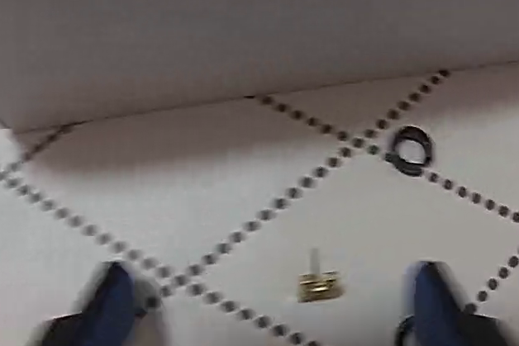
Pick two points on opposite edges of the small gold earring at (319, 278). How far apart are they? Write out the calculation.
Real span ≈ 1.4 cm
Opposite edges: (315, 248), (322, 300)
Apparent span = √((322 - 315)² + (300 - 248)²) = 52 px
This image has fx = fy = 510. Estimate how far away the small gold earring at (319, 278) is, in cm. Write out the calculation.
Depth = focal length × real span / apparent span = 510 × 1.4 / 52 = 13.7 cm
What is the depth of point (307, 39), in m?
0.12
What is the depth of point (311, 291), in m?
0.12
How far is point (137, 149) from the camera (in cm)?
14.1
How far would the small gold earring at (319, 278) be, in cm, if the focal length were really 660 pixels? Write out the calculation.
Depth = focal length × real span / apparent span = 660 × 1.4 / 52 = 17.8 cm
